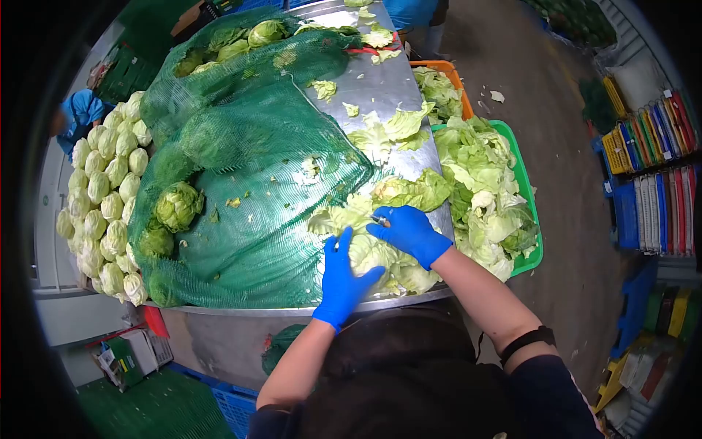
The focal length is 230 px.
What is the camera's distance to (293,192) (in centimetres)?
53.6

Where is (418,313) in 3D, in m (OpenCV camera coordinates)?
(0.095, 0.181, 0.411)

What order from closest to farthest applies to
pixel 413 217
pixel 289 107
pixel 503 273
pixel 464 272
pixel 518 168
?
pixel 464 272 → pixel 413 217 → pixel 289 107 → pixel 503 273 → pixel 518 168

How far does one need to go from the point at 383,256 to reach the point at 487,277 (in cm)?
18.8

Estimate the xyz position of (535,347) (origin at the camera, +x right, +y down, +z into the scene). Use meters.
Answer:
(0.213, 0.162, 0.197)

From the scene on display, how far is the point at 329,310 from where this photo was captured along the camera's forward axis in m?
0.34

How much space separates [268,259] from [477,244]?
58.5cm

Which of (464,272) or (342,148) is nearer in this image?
(464,272)

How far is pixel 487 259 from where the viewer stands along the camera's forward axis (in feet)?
2.08

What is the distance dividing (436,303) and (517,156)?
2.354 feet

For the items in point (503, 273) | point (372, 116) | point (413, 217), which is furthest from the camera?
point (503, 273)

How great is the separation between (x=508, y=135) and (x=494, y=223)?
405 mm

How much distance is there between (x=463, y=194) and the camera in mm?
600

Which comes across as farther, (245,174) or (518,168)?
(518,168)

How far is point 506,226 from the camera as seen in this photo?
677 mm

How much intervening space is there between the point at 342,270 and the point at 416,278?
0.656 ft

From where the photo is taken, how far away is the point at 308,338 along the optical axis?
12.24 inches

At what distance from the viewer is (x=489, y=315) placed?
0.931 feet

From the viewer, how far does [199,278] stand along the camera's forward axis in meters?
0.46

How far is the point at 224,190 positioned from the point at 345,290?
0.46 metres

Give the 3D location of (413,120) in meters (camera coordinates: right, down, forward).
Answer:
(0.106, -0.245, 0.503)

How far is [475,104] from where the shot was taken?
1.50 metres
